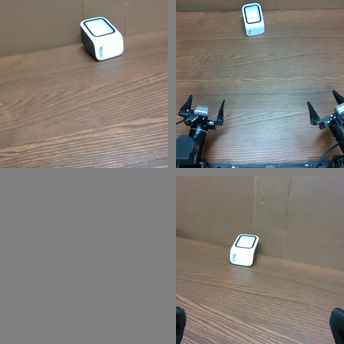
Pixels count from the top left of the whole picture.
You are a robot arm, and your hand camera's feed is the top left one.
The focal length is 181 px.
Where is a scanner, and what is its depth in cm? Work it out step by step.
Pixel: (102, 38)
Endpoints: (82, 43), (120, 33)
Apparent span = √((120 - 82)² + (43 - 33)²) = 39 px
Physical span ≈ 11.4 cm
Depth = focal length · physical span / apparent span = 181 · 11.4 / 39 = 52.9 cm
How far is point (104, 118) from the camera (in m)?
0.323
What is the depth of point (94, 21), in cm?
54.2
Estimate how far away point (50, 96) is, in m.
0.396
